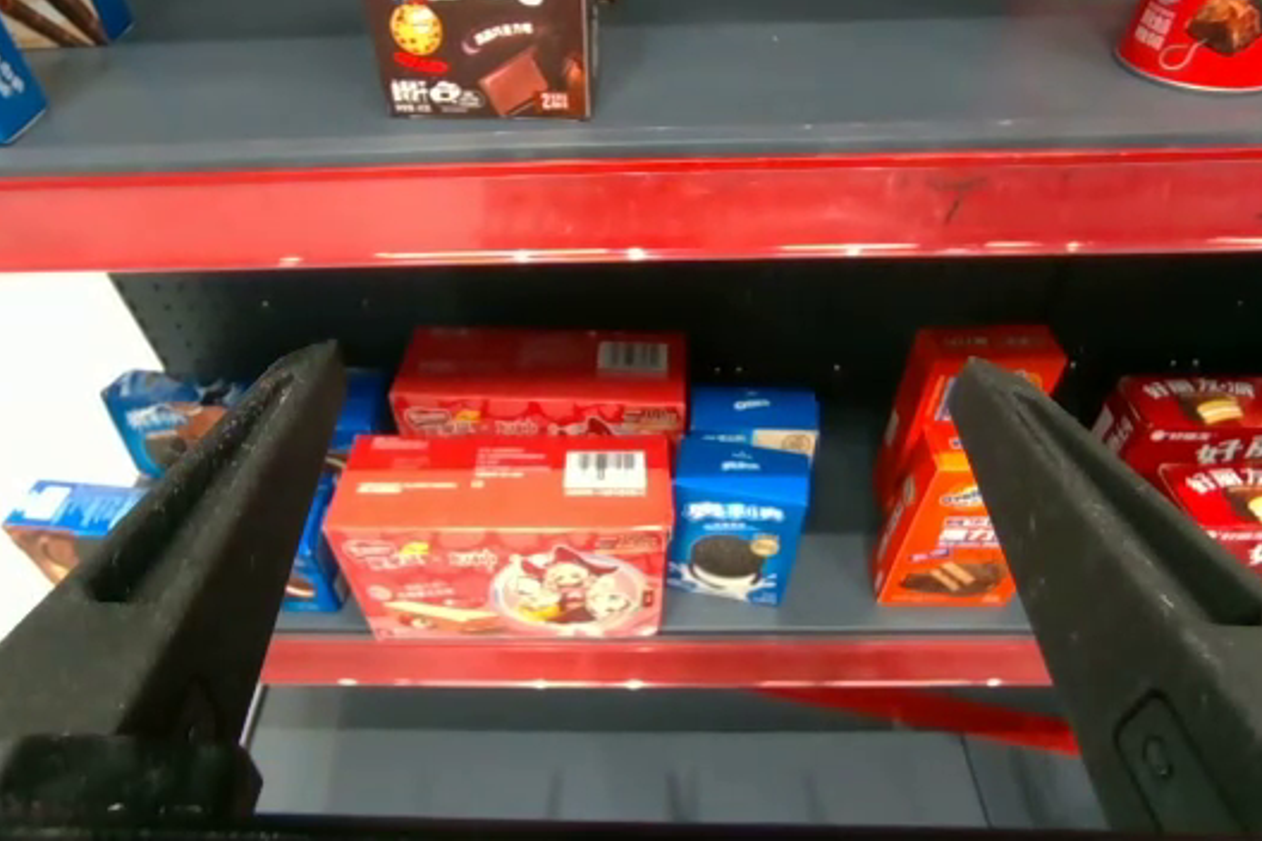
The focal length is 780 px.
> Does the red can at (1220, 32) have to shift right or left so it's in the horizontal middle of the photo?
left
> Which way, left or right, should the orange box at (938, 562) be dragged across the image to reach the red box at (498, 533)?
left
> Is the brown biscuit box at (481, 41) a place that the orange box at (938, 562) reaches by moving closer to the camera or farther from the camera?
closer
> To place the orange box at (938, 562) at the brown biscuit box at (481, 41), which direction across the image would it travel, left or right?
left
